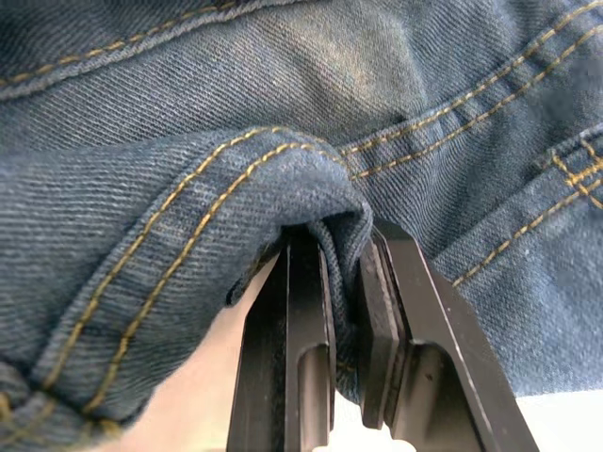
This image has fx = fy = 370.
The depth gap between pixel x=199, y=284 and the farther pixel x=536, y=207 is 3 cm.
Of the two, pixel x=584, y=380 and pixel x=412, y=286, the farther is pixel x=584, y=380.
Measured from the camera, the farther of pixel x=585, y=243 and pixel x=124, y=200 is pixel x=585, y=243.
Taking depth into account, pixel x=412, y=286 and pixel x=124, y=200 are 5 cm apart.
